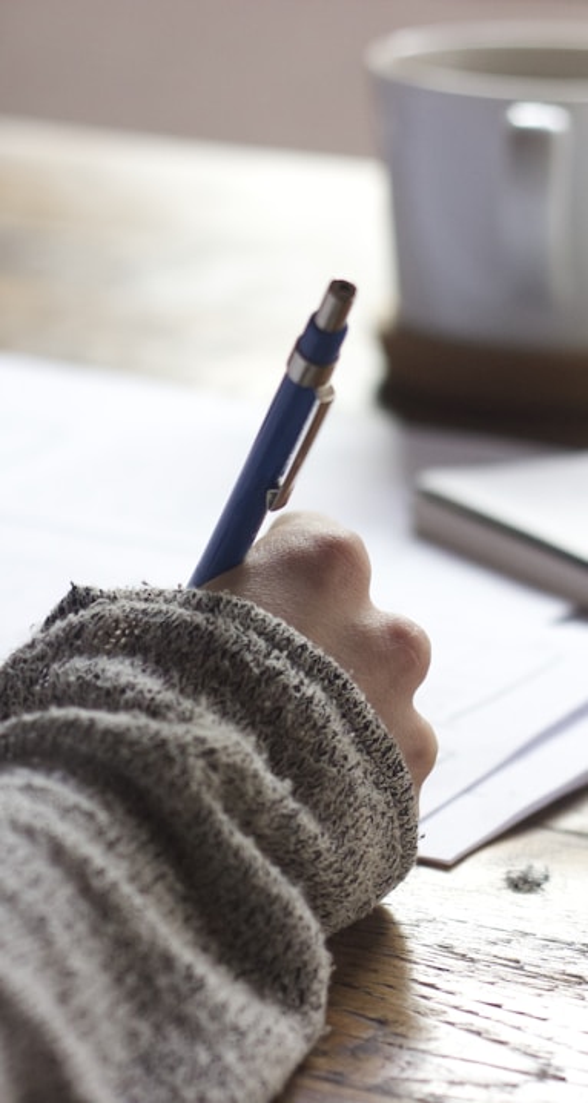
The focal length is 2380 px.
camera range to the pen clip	54.2 cm
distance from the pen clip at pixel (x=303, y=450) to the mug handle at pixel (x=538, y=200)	33.3 cm
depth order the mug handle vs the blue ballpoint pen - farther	the mug handle
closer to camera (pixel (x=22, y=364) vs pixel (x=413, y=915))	pixel (x=413, y=915)
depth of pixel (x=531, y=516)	74.6 cm
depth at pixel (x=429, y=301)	91.0 cm
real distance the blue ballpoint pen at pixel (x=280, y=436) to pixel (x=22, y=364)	42.0 cm
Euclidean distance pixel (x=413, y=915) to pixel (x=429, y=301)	41.5 cm
